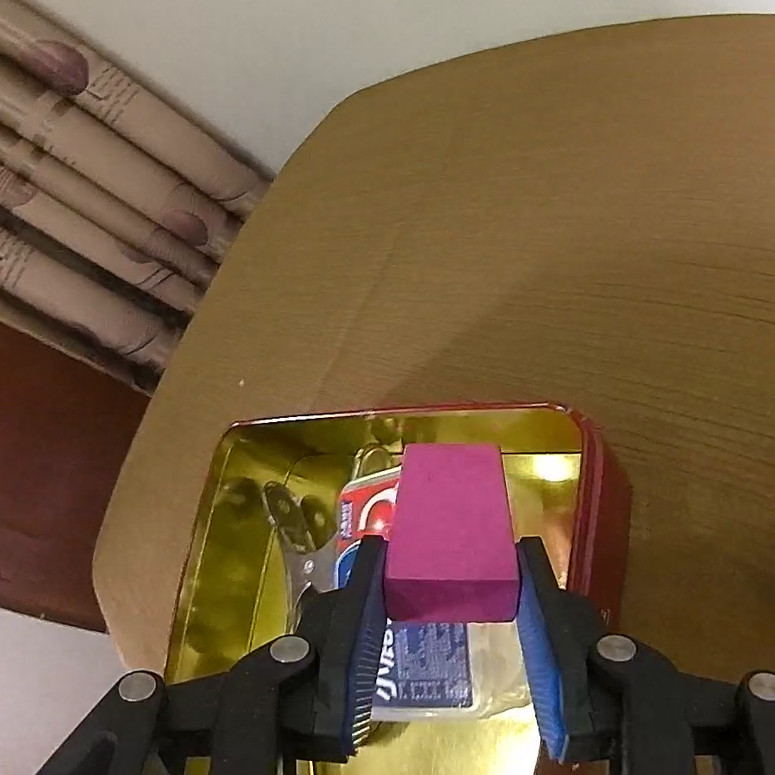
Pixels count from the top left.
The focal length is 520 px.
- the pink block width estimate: 0.03 m
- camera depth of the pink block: 0.12 m
